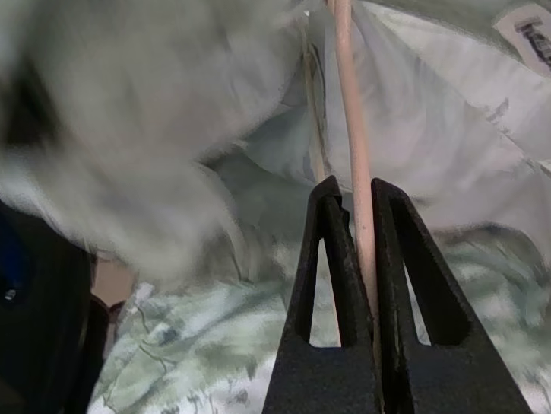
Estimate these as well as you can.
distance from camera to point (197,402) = 0.316 m
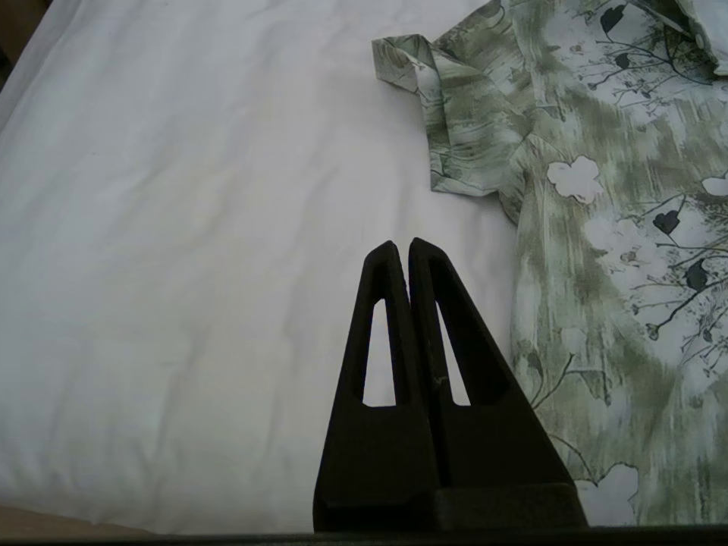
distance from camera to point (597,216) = 0.339 m
